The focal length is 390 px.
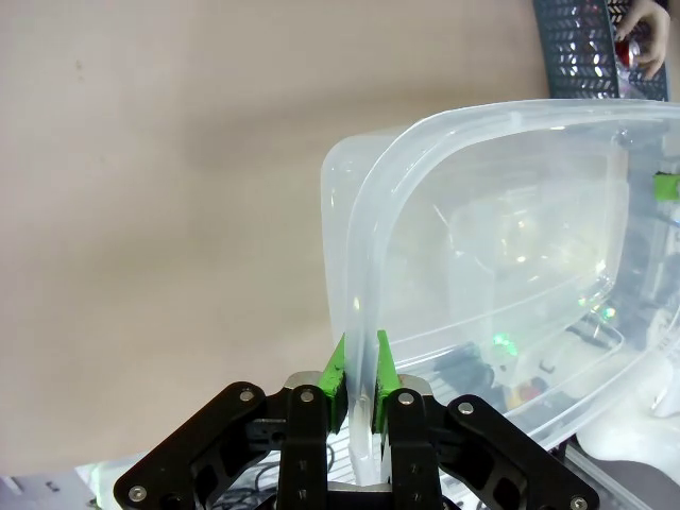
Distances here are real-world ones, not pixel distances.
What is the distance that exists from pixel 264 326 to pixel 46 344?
24.4 centimetres

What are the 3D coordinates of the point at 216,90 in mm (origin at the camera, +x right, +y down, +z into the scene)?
(-112, -154, 315)

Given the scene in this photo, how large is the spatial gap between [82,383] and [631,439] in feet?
2.591

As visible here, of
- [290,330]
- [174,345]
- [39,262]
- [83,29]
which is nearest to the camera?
[83,29]

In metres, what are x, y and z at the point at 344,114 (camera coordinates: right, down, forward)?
(0.005, -0.148, 0.371)

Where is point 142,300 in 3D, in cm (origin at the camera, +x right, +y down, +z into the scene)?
(-19.4, 3.9, 34.6)

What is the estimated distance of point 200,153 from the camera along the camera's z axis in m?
0.327

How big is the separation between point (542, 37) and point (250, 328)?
54.3 centimetres

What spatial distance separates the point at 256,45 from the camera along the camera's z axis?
314mm

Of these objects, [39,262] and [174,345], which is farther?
[174,345]

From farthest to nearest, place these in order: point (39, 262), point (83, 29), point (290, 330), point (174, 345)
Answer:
point (290, 330) → point (174, 345) → point (39, 262) → point (83, 29)

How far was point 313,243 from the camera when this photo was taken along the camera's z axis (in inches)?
15.89

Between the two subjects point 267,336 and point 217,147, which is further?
point 267,336

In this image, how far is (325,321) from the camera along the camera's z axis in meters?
0.441

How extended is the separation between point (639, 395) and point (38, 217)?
847 millimetres

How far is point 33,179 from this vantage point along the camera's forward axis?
26.6cm

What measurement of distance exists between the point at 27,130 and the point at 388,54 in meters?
0.366

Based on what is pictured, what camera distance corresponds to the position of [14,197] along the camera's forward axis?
0.857ft

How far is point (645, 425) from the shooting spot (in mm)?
454

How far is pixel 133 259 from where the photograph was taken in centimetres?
33.1

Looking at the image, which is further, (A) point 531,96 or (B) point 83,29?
(A) point 531,96

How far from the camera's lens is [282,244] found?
0.389m

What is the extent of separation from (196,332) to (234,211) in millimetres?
133
